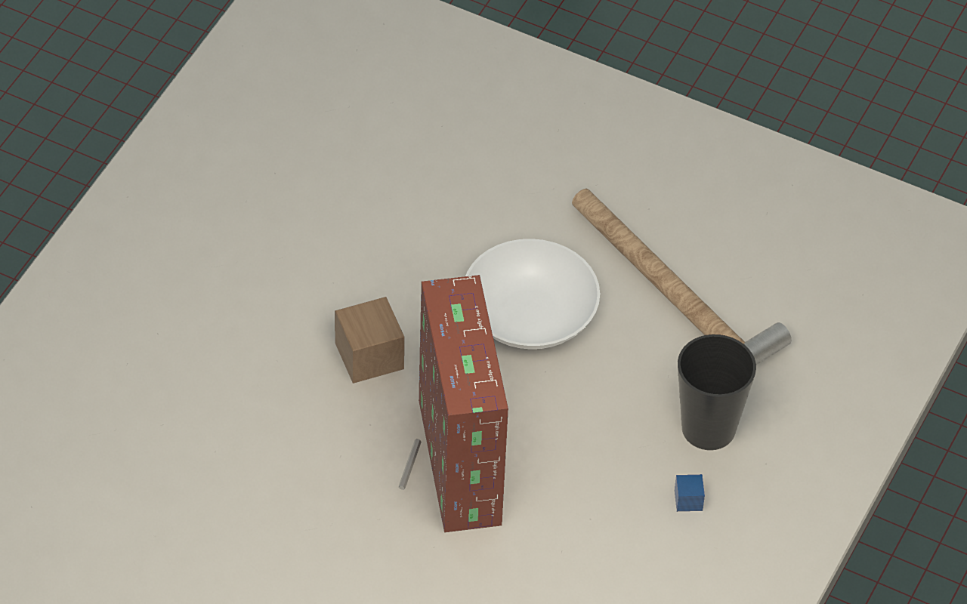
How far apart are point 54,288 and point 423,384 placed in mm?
436

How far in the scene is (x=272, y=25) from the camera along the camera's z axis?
4081mm

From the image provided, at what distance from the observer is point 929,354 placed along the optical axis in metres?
3.808

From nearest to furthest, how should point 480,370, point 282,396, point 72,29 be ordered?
point 480,370 → point 282,396 → point 72,29

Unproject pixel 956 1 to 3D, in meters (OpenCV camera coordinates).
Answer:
(0.699, -0.445, 5.270)

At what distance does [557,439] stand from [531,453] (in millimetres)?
32

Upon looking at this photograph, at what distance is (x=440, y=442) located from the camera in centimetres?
358.2

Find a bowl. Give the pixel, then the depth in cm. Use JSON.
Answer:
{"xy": [536, 292], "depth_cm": 384.1}

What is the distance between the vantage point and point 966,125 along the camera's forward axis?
201.45 inches

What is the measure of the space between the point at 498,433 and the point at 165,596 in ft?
1.242

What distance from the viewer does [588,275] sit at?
3.821 metres

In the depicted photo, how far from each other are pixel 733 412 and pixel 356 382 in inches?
15.91

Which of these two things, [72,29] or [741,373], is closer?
[741,373]

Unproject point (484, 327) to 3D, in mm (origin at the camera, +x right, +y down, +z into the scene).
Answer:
(1, 25, 3558)

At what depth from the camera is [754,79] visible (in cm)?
516.1

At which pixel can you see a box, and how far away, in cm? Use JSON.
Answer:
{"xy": [462, 403], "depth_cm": 349.8}

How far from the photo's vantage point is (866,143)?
5091mm

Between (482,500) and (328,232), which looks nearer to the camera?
(482,500)

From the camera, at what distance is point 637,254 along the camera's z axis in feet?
12.642
